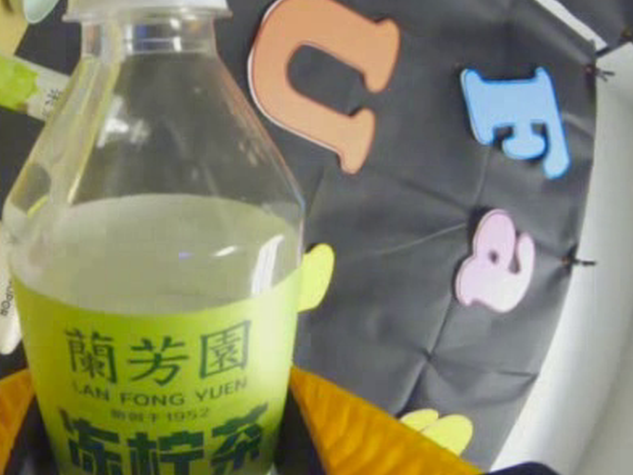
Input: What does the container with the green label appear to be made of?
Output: It appears to be made of clear plastic.
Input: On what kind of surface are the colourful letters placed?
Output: A creased black sheet
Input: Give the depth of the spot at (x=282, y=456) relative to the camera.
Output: 12.9 cm.
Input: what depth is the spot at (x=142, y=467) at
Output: 10.3 cm.
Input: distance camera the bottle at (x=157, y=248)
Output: 8.9 cm.
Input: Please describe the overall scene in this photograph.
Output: A clear bottle with a yellow-green label bearing Chinese characters and the words "LAN FONG YUEN" stands out on the left, with orange gripper parts visible near the bottom. Behind it, colourful letter-shaped pieces in orange, blue and pink, along with some yellow pieces, are spread over a creased dark sheet. A pale, smooth surface is visible along the right side.
